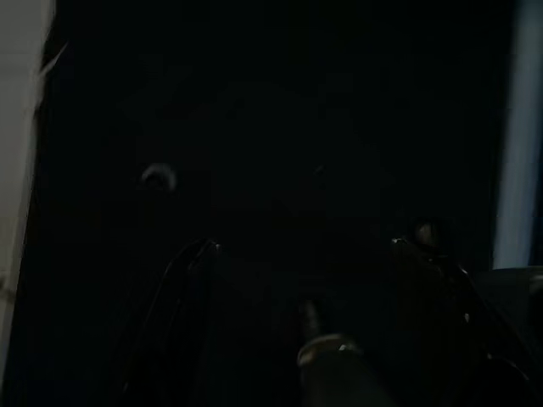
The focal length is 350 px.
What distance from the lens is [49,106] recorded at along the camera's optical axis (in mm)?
683

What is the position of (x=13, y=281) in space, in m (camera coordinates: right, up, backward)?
(-0.507, -0.155, -0.654)

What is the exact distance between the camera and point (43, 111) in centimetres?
67.9

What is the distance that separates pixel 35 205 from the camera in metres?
0.663

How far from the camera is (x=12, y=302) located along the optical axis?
65.1cm

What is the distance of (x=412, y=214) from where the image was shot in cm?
64.6

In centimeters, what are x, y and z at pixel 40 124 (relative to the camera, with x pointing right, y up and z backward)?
(-47.0, 15.3, -67.7)

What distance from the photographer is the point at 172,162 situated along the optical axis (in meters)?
0.665

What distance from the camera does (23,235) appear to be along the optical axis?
2.167 ft

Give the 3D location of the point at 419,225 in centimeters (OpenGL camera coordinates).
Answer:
(27.1, -4.5, -64.4)

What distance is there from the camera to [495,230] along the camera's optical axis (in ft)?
2.147

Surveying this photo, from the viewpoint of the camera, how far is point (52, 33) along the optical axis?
2.265 ft
